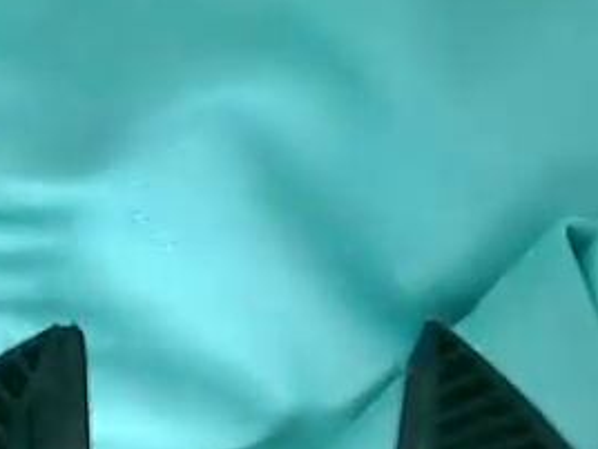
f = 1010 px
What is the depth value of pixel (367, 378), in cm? 16.8 cm
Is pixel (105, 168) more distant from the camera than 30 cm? No
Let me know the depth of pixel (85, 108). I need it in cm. 14.6 cm
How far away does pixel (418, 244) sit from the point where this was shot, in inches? 6.5 in
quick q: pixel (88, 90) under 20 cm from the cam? Yes
